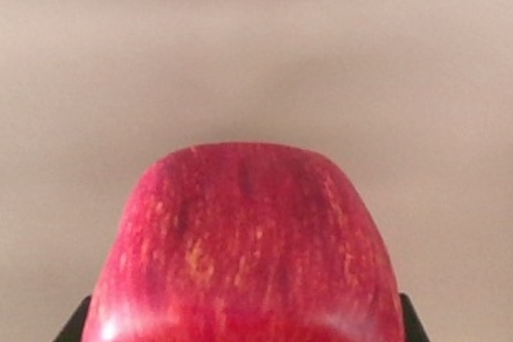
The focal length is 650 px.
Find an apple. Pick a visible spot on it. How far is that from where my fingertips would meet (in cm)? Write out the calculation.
Where the fingertips would meet: at (248, 323), depth: about 16.4 cm
Apple: at (244, 337), depth: about 10.1 cm
Ahead = object depth - fingertip depth = 10.1 - 16.4 = -6.3 cm
Right of the fingertips: about 0.3 cm
Down from the fingertips: about -2.2 cm
Distance = sqrt(ahead^2 + right^2 + down^2) = sqrt((-6.3)^2 + 0.3^2 + (-2.2)^2) = 6.7 cm
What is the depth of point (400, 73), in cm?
29.7
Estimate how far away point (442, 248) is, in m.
0.326
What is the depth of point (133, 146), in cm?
30.0
